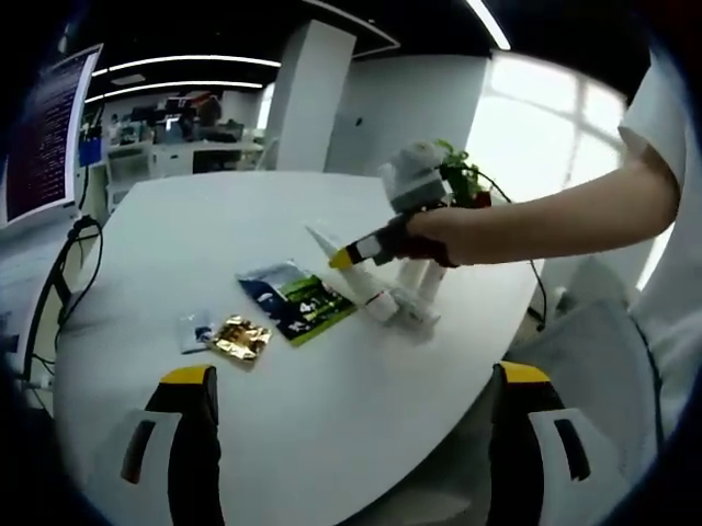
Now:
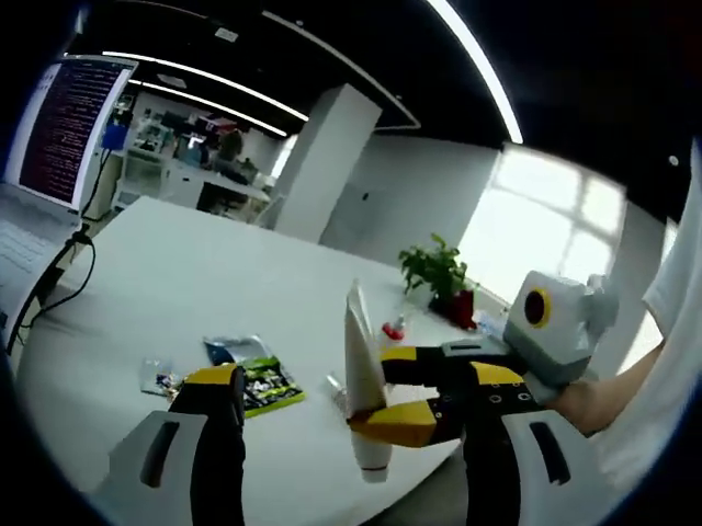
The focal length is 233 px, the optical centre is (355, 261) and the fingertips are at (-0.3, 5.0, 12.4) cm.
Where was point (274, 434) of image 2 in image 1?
[333, 354]
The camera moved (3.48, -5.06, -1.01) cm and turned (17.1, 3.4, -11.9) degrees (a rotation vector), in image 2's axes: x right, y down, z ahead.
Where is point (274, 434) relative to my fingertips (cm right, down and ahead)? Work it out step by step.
Same point in image 1: (333, 354)
Lens distortion: too large to triangulate
Depth by eye ≈ 22.7 cm
Right of the camera ≈ -10.5 cm
Down from the camera ≈ 22.5 cm
Offset = (right, down, depth) - fingertips = (-10.5, 22.5, 22.7) - (-0.3, 5.0, 12.4) = (-10.2, 17.5, 10.3) cm
Is that point where the fingertips would close? no
